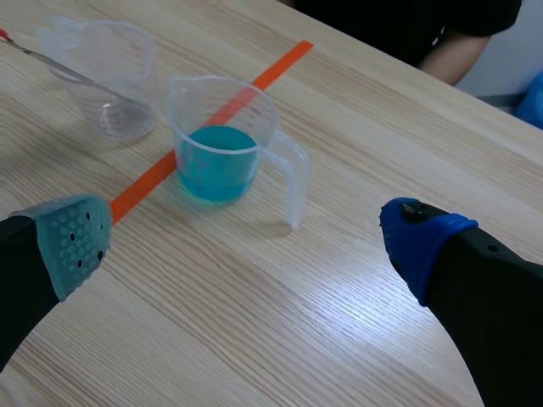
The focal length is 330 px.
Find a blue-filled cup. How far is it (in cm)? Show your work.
Location: (223, 119)
Edges: (218, 201), (254, 87)
Span in the image = √((254 - 218)² + (201 - 87)²) = 120 px
Real span ≈ 11.2 cm
Depth = focal length × real span / span in the image = 330 × 11.2 / 120 = 30.8 cm
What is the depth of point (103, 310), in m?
0.267
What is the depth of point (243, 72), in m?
0.442
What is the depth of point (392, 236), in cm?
10.6
